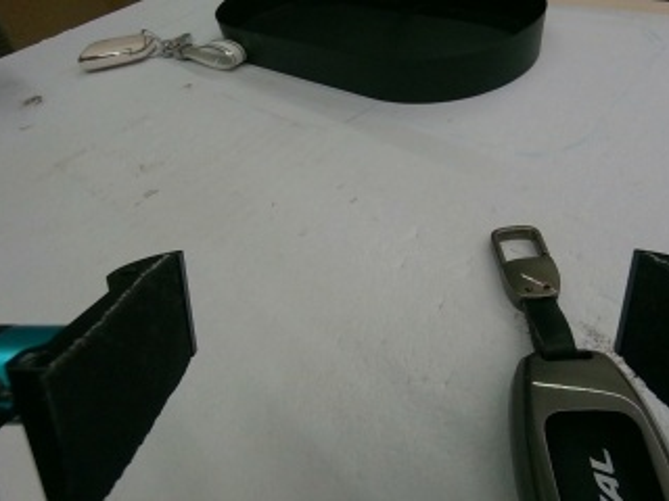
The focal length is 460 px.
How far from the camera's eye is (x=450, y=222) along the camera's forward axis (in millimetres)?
213

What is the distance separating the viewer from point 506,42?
0.887ft

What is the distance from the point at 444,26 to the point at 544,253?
0.263 m

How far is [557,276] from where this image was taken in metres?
0.170

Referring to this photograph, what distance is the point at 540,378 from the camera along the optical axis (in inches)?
5.34

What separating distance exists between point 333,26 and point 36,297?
326mm

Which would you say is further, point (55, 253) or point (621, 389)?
point (55, 253)

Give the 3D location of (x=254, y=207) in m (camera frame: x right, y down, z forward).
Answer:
(-0.043, -0.023, 0.249)

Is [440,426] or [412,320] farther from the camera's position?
[412,320]

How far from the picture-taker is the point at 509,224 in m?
0.205

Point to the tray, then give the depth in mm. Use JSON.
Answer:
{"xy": [521, 46], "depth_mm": 278}

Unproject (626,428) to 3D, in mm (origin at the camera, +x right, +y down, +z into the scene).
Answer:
(81, 50, 122)

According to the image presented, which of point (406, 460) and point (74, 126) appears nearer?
point (406, 460)

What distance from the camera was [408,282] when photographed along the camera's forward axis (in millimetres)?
193

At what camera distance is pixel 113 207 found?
27.4cm

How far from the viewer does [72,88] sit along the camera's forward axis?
1.390ft

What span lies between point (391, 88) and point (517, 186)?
116mm

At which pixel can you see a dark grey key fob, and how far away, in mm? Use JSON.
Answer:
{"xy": [588, 428], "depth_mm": 125}

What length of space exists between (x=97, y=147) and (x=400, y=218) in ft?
0.782
